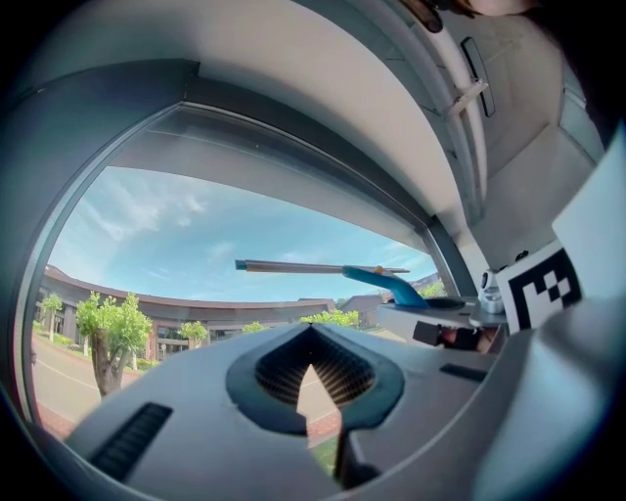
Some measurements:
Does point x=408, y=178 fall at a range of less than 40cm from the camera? Nope
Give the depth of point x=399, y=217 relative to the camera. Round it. 91cm
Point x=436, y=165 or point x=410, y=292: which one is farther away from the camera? Point x=436, y=165
